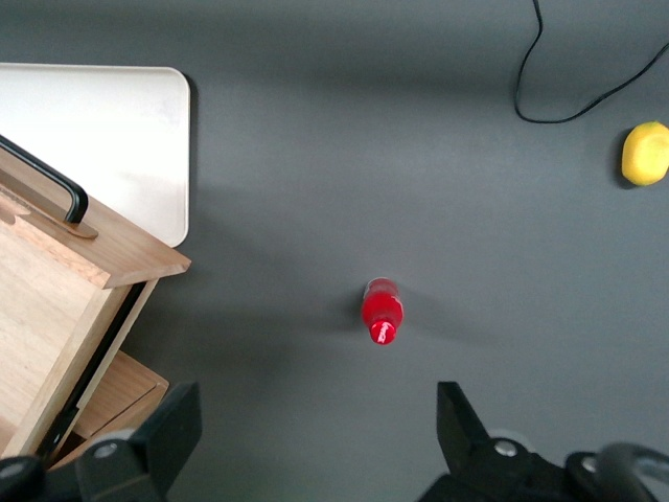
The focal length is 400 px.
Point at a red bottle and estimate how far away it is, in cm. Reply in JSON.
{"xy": [382, 305], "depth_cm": 47.6}
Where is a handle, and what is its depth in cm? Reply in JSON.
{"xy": [79, 199], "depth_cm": 35.6}
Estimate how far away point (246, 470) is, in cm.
66.5
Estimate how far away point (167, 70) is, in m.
0.592
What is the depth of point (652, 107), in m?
0.550
